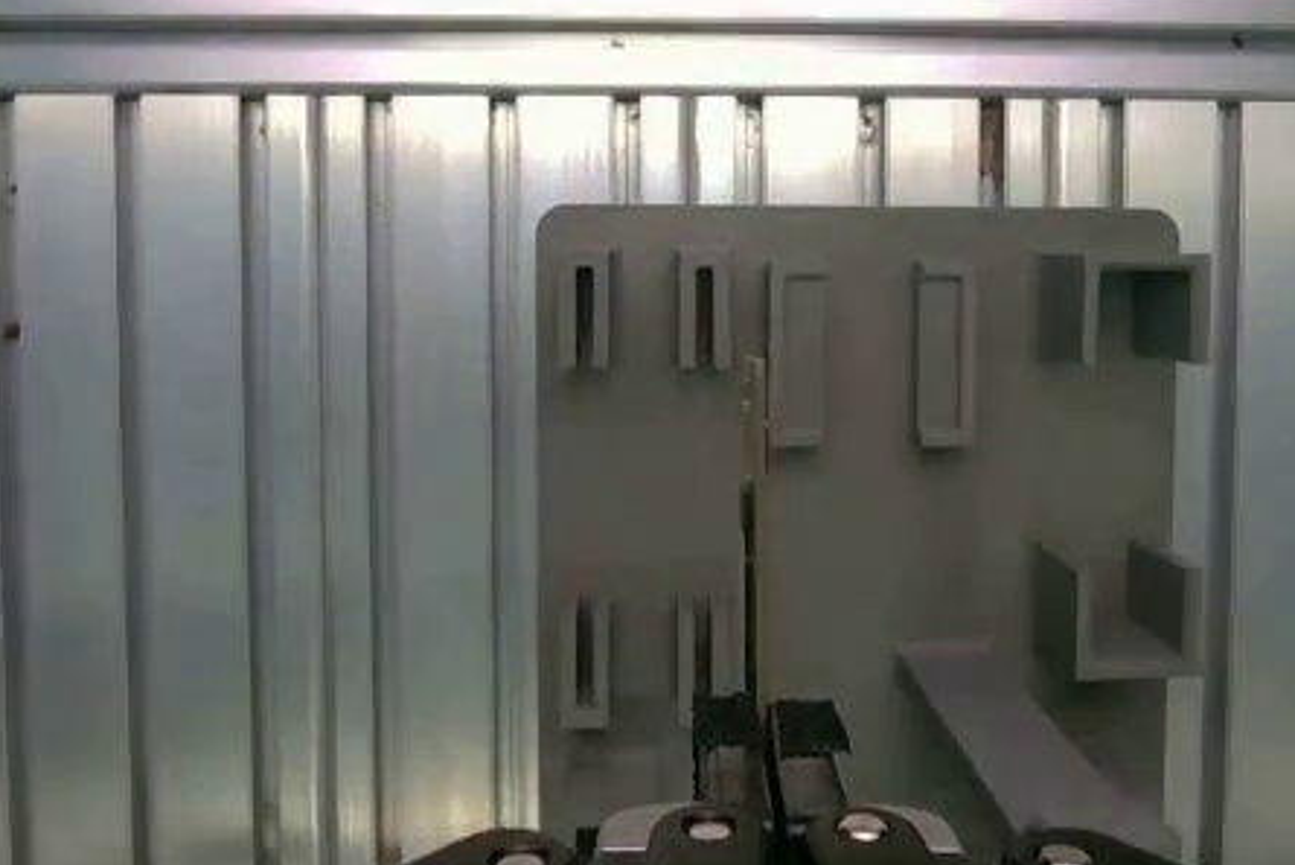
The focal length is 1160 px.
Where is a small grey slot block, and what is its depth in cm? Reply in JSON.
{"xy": [1095, 630], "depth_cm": 36.0}
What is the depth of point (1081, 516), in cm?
37.5
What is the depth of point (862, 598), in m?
0.374
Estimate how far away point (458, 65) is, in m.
0.370
